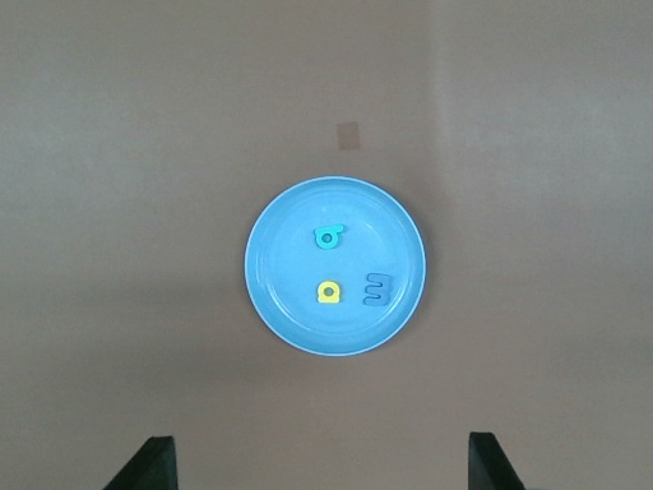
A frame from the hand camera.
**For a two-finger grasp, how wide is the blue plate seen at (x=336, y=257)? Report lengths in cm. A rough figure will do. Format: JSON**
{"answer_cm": 20}

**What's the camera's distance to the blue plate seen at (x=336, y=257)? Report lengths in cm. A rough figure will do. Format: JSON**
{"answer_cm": 56}

